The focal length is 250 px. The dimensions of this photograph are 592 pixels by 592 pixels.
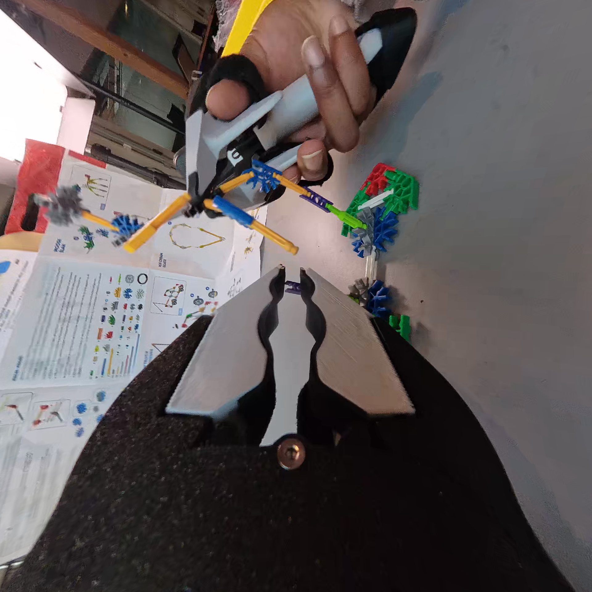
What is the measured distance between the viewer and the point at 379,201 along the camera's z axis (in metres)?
0.176

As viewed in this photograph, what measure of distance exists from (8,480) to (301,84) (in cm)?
50.1

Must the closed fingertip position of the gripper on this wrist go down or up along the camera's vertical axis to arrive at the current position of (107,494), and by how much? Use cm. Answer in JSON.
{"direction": "down", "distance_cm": 5.4}

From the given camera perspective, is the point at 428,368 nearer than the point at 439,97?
Yes

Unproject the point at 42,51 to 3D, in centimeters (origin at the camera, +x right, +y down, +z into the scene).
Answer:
(-45.3, -43.7, 44.4)

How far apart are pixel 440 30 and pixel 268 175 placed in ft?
0.573

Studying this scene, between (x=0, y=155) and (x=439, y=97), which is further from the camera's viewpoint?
(x=0, y=155)

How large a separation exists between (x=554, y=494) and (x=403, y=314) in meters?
0.092

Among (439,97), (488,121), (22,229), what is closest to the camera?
(488,121)

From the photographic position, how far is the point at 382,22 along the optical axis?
0.149m

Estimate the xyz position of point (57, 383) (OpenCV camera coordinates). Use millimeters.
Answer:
(-316, 116, 329)

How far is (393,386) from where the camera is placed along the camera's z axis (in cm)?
7.1

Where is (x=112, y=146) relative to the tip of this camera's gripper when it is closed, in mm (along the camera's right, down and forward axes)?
(-3023, -2446, 3930)

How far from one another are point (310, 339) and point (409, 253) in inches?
4.38

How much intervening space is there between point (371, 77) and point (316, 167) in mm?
83

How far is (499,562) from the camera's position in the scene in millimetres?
39

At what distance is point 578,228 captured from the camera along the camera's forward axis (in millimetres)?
98

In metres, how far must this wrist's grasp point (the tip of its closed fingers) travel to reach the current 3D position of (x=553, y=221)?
0.120

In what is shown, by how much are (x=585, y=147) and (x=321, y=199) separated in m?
0.113

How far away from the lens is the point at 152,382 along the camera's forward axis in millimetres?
71

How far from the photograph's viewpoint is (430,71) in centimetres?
17.7

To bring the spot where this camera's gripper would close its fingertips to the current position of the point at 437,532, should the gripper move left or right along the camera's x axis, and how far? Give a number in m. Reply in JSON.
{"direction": "right", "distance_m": 0.024}

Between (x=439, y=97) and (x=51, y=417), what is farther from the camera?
(x=51, y=417)

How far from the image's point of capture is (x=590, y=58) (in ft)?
0.347

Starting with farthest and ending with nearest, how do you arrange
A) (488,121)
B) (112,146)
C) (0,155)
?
(112,146), (0,155), (488,121)

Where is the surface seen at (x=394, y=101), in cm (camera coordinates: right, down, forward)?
(8.0, -15.9, 20.3)

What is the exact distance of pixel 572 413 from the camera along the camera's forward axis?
0.089 meters
